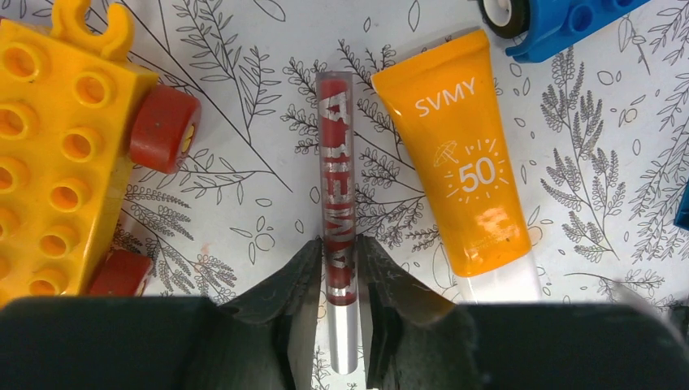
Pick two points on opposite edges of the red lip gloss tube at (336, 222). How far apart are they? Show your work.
Actual span ≈ 1.3 cm
Edge pixels: (322, 223), (355, 222)
Span in the image = √((355 - 322)² + (223 - 222)²) = 33 px
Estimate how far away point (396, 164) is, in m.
0.14
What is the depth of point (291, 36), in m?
0.12
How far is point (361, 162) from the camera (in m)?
0.14
